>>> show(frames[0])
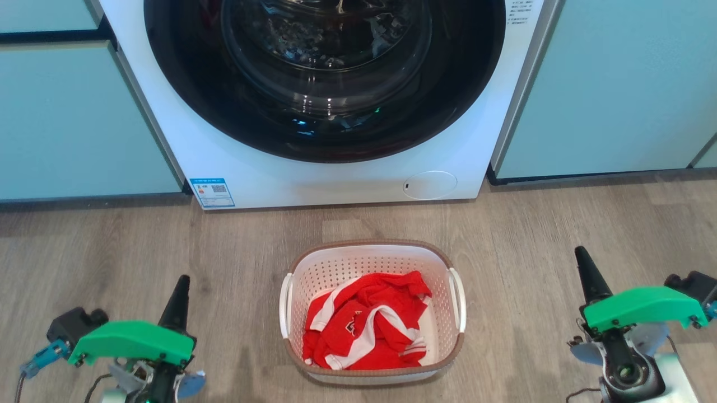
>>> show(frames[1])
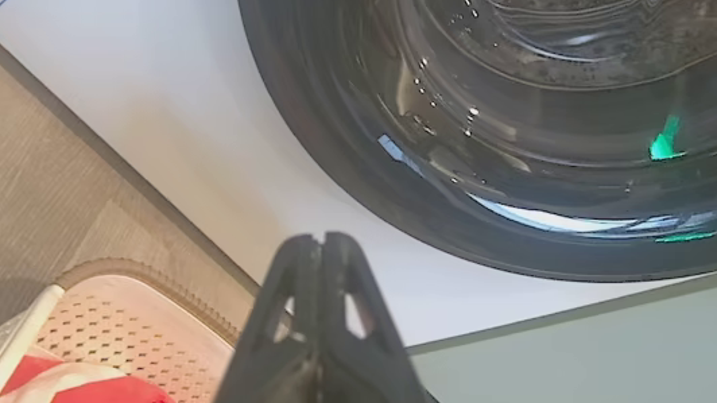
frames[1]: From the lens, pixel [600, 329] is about 68.9 cm away.
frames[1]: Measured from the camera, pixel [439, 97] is 48.5 cm away.
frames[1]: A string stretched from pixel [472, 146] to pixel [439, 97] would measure 4.5 cm.
